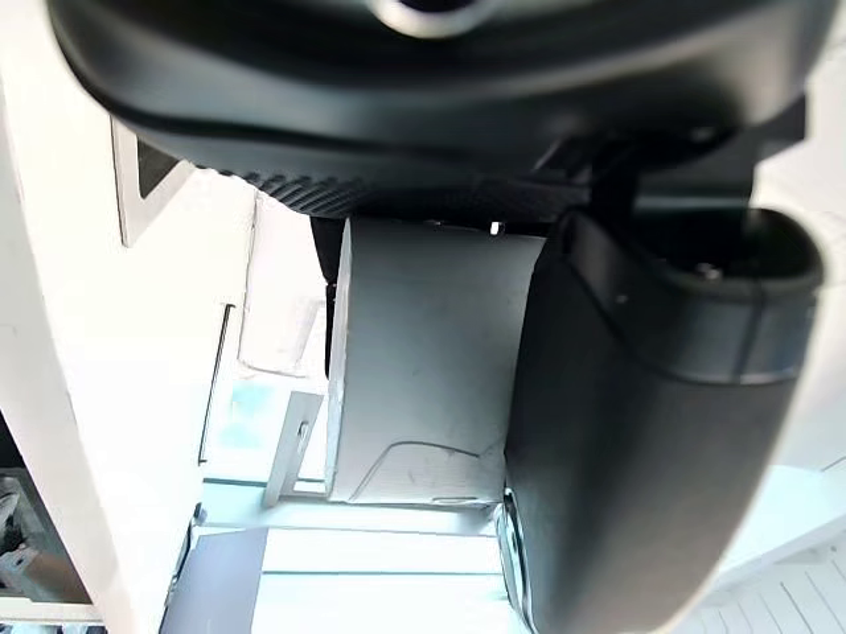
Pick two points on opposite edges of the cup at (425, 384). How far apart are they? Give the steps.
Actual span ≈ 6.1 cm
Endpoints: (410, 505), (445, 226)
Span in the image = √((445 − 410)² + (505 − 226)²) = 281 px
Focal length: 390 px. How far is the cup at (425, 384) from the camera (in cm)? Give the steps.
Distance = focal length × actual span ÷ span in the image = 390 × 6.1 ÷ 281 = 8.5 cm
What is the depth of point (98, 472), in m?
0.283
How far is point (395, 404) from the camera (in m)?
0.080
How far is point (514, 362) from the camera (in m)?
0.080
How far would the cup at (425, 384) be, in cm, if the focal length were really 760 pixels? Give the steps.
Distance = focal length × actual span ÷ span in the image = 760 × 6.1 ÷ 281 = 16.5 cm
